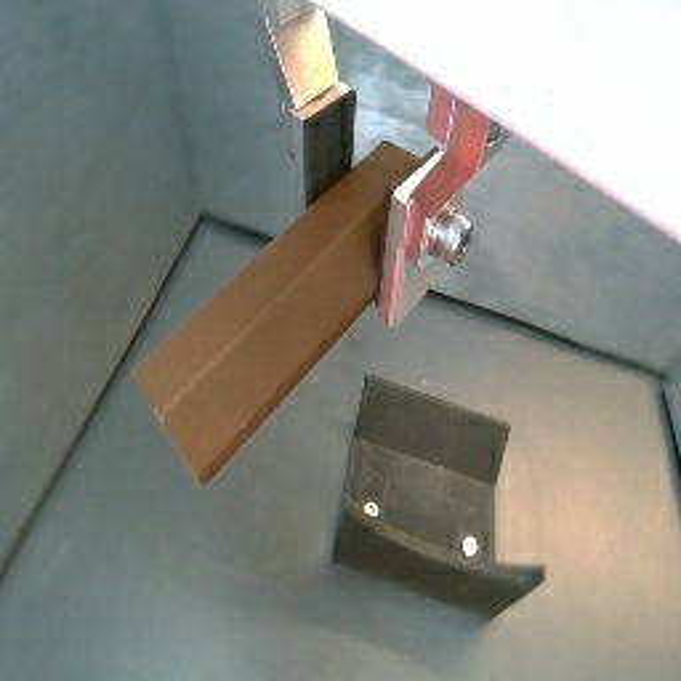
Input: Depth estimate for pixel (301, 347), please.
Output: 13cm
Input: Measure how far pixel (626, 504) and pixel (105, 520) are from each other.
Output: 42cm
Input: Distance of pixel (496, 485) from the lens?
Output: 35cm
